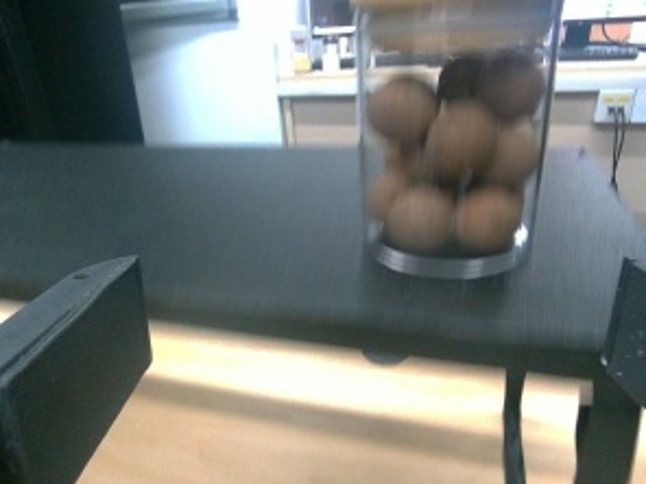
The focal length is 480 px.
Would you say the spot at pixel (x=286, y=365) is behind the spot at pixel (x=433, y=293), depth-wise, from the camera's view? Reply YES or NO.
YES
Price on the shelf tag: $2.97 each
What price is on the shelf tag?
The price on the shelf tag is $2.97.
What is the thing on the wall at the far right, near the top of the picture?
It is an electrical outlet with cords plugged into it.
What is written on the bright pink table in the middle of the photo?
The table isn't pink; it is dark grey or black, and no writing can be seen on it.
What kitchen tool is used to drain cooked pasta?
A colander
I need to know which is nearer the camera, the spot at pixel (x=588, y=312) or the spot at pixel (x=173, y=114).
the spot at pixel (x=588, y=312)
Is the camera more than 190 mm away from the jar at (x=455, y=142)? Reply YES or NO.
NO
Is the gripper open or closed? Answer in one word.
Open
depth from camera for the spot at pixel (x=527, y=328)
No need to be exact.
142 mm
